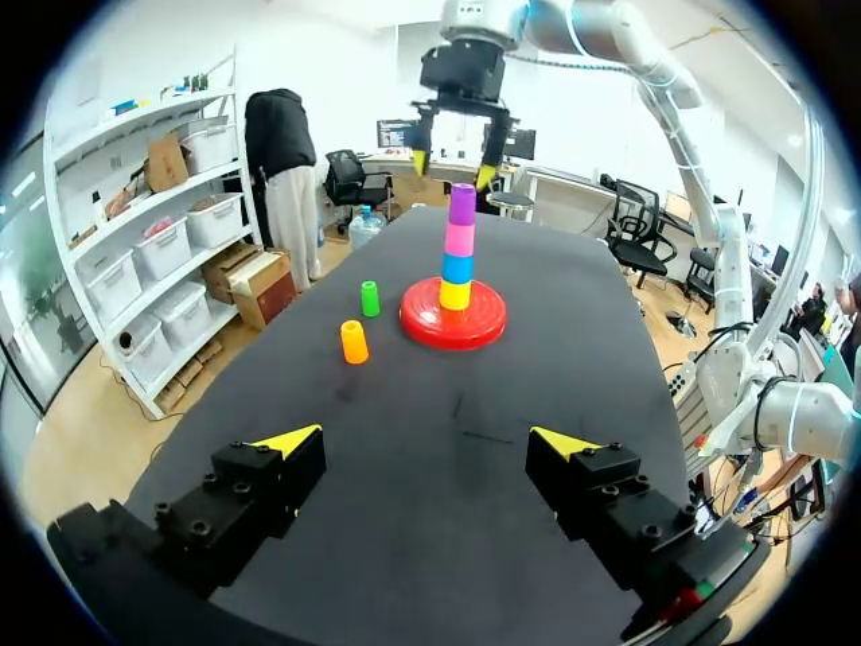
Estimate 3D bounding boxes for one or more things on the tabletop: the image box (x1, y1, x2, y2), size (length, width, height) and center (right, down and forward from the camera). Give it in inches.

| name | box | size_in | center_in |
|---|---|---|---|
| orange plastic cup | [340, 320, 369, 365] | [1.2, 1.0, 2.1] | [-4.0, 1.2, 14.7] |

